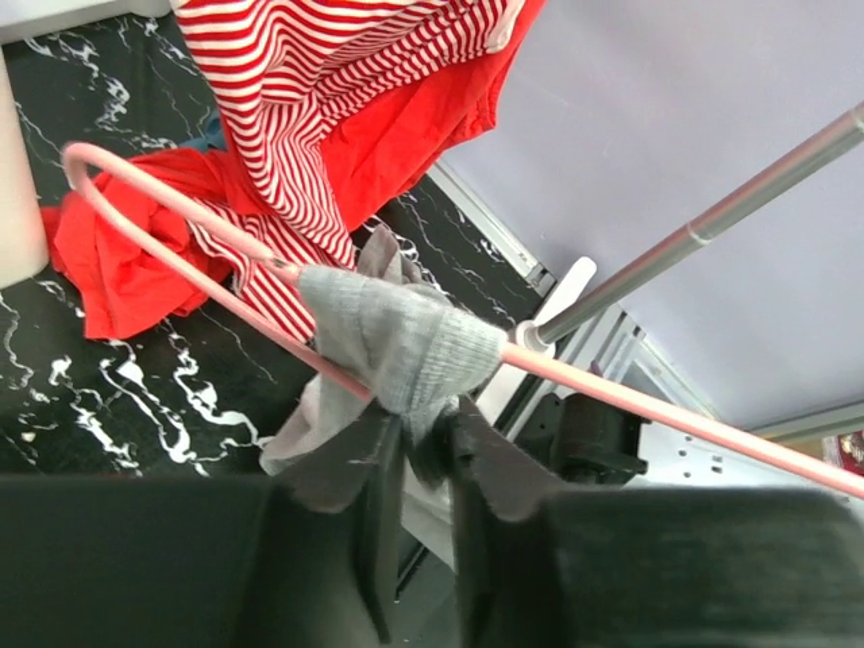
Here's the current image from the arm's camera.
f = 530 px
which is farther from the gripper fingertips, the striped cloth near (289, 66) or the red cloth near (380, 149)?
red cloth

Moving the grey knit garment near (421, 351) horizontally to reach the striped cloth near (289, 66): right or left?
left

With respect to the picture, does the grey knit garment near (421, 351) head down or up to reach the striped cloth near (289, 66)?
up

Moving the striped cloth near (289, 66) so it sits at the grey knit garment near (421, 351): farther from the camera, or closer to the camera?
closer

